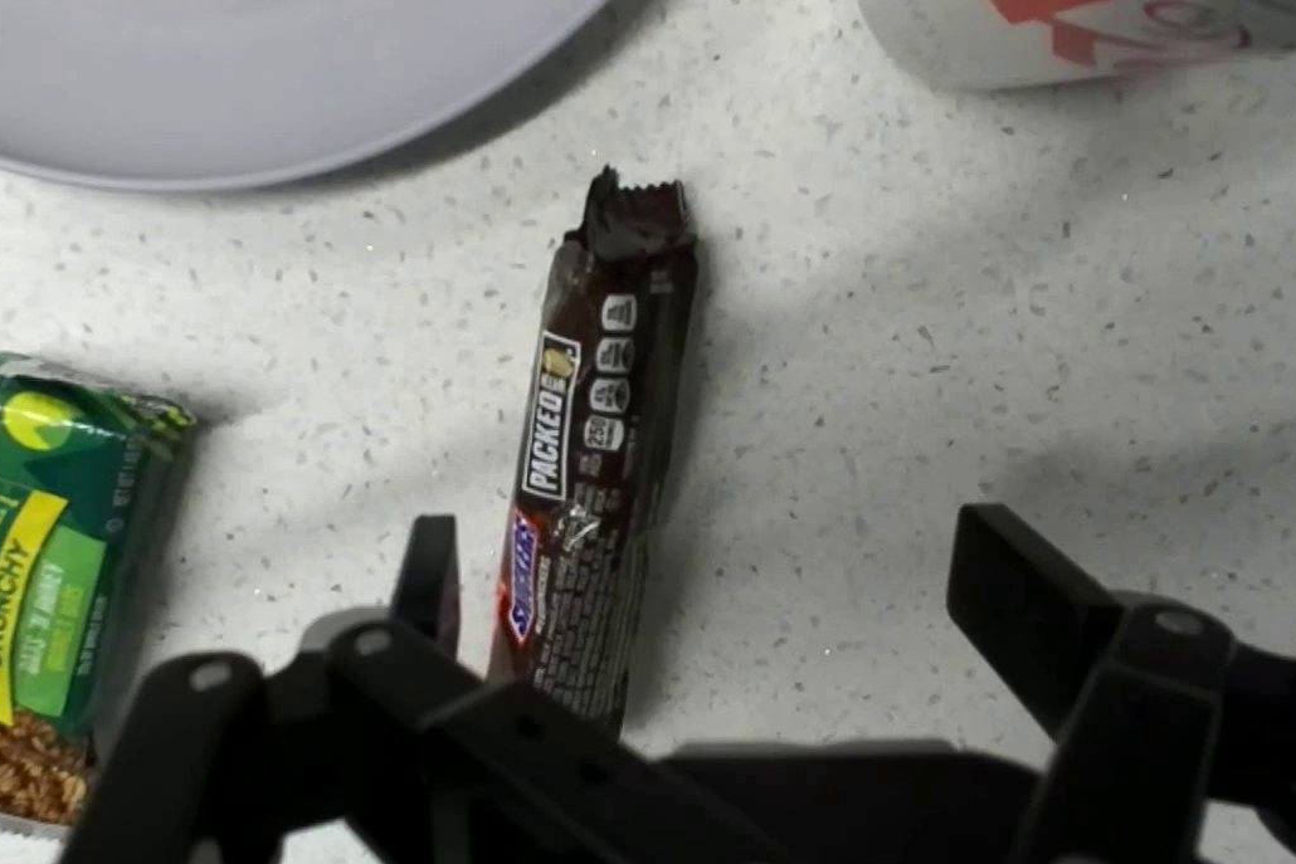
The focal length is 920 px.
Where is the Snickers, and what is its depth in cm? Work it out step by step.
Location: (600, 453)
Edge pixels: (521, 437), (671, 461)
Span in the image = √((671 - 521)² + (461 - 437)²) = 152 px
True span ≈ 3.3 cm
Depth = focal length · true span / span in the image = 920 · 3.3 / 152 = 20.0 cm
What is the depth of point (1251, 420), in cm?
20.8
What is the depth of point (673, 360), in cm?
19.3
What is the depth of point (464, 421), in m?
0.219
